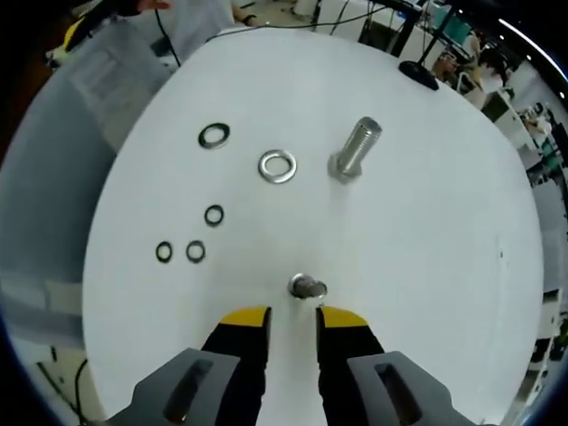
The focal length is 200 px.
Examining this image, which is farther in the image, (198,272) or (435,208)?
(435,208)

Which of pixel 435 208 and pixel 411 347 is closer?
pixel 411 347

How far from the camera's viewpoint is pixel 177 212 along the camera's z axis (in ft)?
0.513

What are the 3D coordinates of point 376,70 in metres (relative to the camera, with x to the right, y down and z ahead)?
(0.169, -0.268, 0.266)

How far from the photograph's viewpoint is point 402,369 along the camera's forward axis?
40mm

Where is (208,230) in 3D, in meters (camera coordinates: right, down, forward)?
(-0.062, 0.014, 0.153)

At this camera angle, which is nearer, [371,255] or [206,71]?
[371,255]

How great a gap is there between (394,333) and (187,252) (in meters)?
0.194

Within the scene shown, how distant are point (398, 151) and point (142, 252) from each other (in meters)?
0.289

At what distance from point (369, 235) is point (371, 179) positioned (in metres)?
0.057

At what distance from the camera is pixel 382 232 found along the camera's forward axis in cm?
16.3

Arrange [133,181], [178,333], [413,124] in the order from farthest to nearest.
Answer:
[413,124] → [133,181] → [178,333]

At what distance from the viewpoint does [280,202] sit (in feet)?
0.542

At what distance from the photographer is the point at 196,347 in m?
0.121

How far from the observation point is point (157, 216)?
0.154 m

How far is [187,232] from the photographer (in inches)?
5.97

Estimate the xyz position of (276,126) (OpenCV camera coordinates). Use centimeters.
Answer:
(-0.8, -9.1, 19.3)

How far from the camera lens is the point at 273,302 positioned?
0.139m

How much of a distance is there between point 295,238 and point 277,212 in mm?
26

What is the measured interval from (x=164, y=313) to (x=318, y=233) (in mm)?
148

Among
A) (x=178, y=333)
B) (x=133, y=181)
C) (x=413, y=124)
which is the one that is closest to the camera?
(x=178, y=333)

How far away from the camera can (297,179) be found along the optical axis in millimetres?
173

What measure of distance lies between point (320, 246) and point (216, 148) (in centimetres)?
13.4
